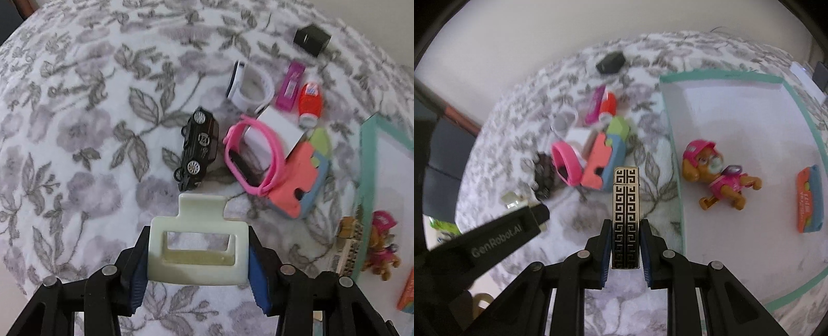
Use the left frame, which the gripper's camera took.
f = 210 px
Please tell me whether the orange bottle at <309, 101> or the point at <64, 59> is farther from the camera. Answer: Between the orange bottle at <309, 101> and the point at <64, 59>, the more distant from the lens is the point at <64, 59>.
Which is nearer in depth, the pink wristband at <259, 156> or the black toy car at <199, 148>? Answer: The nearer to the camera, of the pink wristband at <259, 156> and the black toy car at <199, 148>, is the black toy car.
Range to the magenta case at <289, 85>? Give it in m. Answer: Measured from the camera, the magenta case at <289, 85> is 0.215 m away.
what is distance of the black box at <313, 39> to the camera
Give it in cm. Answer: The camera sees the black box at <313, 39> at a depth of 22.3 cm.
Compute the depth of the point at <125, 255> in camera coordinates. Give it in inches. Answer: The distance between the lens and the point at <125, 255> is 3.2 in.
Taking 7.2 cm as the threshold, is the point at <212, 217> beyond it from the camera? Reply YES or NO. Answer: YES
